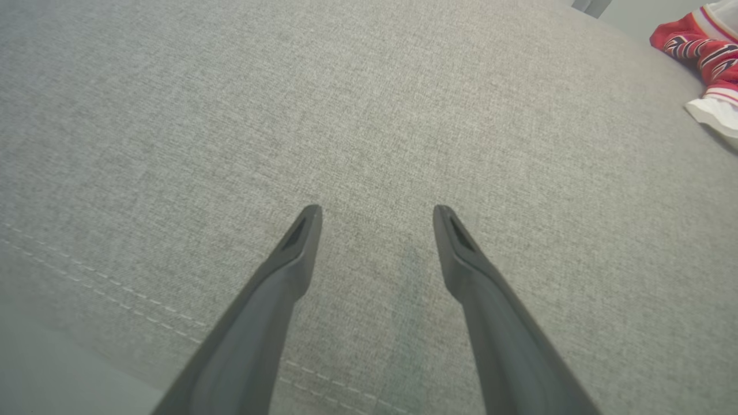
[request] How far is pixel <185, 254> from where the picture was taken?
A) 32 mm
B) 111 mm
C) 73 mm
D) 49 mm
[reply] B
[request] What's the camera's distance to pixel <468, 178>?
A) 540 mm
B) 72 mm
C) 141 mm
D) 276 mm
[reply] C
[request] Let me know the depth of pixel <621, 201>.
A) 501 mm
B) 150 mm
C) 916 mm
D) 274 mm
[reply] B
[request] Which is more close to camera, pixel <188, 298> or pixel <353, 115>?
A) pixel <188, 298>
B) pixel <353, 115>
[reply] A
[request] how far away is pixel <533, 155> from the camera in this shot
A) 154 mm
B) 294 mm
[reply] A
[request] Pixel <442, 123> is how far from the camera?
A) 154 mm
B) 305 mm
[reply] A
